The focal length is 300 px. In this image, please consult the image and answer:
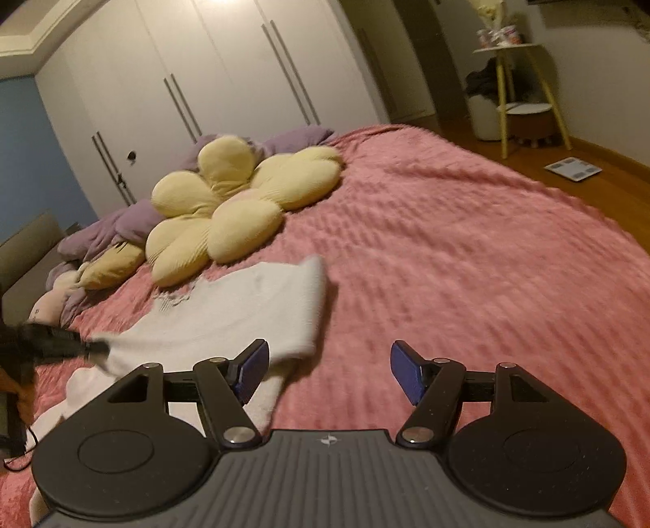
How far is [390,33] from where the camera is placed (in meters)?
2.784

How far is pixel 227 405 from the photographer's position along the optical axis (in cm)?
6.7

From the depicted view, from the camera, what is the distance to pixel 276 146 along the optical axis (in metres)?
1.083

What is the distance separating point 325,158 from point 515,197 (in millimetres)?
435

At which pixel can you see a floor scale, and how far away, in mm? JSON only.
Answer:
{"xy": [573, 168], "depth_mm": 1160}

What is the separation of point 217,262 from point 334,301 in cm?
30.7

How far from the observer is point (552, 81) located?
46.75 inches

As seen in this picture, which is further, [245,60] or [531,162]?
[245,60]

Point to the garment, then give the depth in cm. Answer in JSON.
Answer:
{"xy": [244, 309], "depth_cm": 34.7}

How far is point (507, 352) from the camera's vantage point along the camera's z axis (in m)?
0.169

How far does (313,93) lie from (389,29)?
2132 mm

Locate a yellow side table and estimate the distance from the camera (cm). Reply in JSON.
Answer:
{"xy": [502, 101], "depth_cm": 138.6}

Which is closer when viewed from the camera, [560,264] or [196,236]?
[560,264]

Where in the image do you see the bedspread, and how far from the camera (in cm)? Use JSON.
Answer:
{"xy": [466, 264], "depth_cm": 26.0}

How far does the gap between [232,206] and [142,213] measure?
18.29 inches

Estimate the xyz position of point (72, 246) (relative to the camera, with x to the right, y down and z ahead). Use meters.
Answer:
(-1.097, -0.121, 0.950)

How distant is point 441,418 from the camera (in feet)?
0.201

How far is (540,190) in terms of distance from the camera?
11.66 inches

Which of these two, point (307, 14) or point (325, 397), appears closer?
point (325, 397)

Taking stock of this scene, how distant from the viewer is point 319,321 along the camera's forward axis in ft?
0.921

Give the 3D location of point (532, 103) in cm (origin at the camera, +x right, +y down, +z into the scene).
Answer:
(132.4, -111.2, 140.4)
